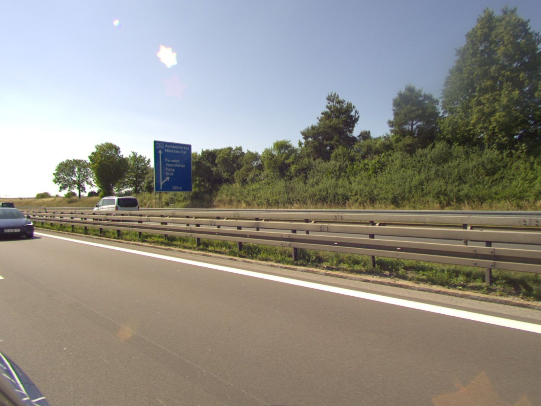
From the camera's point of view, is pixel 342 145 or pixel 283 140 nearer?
pixel 342 145

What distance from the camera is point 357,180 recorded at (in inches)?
1100

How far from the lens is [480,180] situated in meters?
21.7

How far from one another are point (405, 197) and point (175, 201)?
30.8m

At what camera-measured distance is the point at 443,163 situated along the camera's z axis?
24.4m

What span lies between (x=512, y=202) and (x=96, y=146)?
58336 millimetres

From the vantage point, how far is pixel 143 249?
1151cm

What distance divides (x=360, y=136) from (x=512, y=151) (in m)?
14.3

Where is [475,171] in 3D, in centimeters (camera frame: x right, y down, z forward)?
(1367, -208, 2212)

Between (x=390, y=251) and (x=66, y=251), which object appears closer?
(x=390, y=251)

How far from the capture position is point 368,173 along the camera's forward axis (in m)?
27.8

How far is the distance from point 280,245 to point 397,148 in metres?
22.2

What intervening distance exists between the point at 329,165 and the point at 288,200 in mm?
5217

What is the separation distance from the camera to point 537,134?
2417 centimetres

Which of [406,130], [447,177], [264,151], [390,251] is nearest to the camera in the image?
[390,251]

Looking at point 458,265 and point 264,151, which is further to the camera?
point 264,151

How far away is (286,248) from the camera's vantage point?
28.9 ft

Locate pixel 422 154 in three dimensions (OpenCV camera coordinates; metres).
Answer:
(11.77, -3.65, 25.84)

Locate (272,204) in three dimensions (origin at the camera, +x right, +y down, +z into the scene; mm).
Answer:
(168, 122, 32695)

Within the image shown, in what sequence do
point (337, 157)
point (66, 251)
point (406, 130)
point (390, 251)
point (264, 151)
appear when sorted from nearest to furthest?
point (390, 251)
point (66, 251)
point (406, 130)
point (337, 157)
point (264, 151)

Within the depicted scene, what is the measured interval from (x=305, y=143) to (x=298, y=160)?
8.45ft

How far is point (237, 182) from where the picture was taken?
129 feet

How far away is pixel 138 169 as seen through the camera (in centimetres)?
6435
